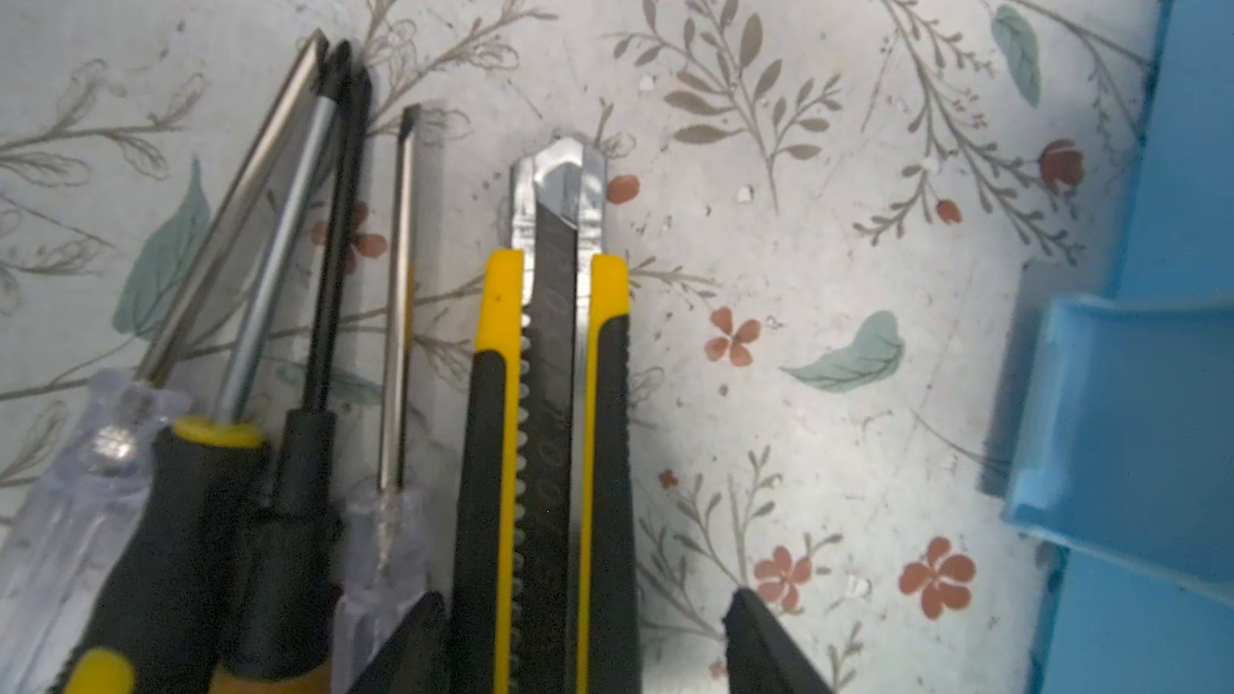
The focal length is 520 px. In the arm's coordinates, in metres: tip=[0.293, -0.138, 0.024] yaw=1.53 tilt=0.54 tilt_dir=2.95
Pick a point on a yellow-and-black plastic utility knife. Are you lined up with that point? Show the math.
Yellow-and-black plastic utility knife: pixel (548, 424)
Spot straight below the gripper: (581, 625)
Gap right in the image ≈ -0.006 m
Gap up in the image ≈ 0.034 m
Image right, in the arm's axes = (cos(yaw), sin(yaw)) = (cos(1.53), sin(1.53)) = (0.041, 0.999)
Image up, in the arm's axes = (-sin(yaw), cos(yaw)) = (-0.999, 0.041)
Move = gap right × image right + gap up × image up = -0.006 × (0.041, 0.999) + 0.034 × (-0.999, 0.041) = (-0.034, -0.005) m
Target = tip + move = (0.293, -0.138) + (-0.034, -0.005) = (0.259, -0.143) m
Distance to move = √((-0.034)² + (-0.005)²) = 0.034 m
Lined up (within 0.02 m)? 0.034 ≥ 0.02, so no
